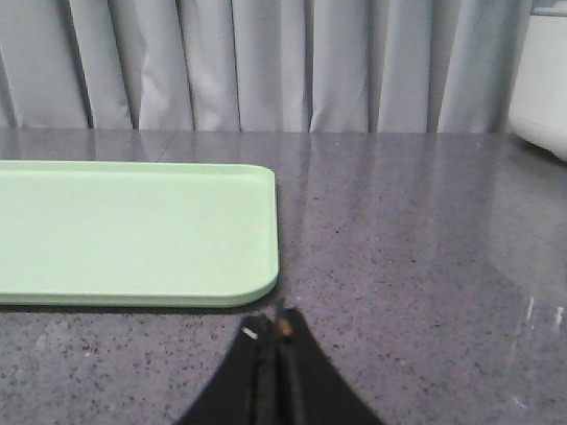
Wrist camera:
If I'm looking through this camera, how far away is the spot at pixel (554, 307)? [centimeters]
33 cm.
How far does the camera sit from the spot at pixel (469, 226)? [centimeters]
44 cm.
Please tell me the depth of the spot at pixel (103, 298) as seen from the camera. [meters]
0.30 m.
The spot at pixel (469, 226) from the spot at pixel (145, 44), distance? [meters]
0.50 m.
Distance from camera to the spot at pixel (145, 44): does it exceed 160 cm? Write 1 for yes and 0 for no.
0
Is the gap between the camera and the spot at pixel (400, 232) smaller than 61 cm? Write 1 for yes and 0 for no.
1
